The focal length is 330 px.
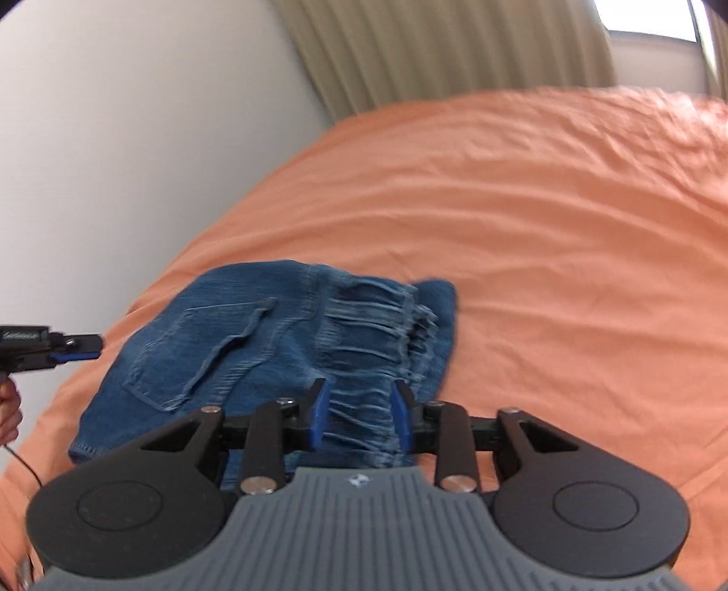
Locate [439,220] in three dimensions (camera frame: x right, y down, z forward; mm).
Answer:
(85, -88, 346)

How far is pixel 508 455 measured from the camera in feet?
0.227

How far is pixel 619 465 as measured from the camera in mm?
50

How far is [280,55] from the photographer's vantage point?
1271 mm

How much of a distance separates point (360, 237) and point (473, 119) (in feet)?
1.487

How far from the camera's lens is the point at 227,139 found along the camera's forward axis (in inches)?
44.39

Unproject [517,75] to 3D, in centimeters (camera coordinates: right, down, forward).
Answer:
(65.3, -94.0, 105.2)

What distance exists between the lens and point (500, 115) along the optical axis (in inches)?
22.88

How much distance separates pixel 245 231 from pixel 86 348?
1.157 ft

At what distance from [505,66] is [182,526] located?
1560 mm

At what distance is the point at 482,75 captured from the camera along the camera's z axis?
44.06 inches

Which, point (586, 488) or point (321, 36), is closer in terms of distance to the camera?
point (586, 488)

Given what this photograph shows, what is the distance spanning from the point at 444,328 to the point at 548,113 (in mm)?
573

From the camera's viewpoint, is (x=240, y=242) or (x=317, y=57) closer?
(x=240, y=242)

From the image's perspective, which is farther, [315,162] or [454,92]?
[454,92]

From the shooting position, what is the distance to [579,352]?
7.32 inches

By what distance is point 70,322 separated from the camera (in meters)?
0.706
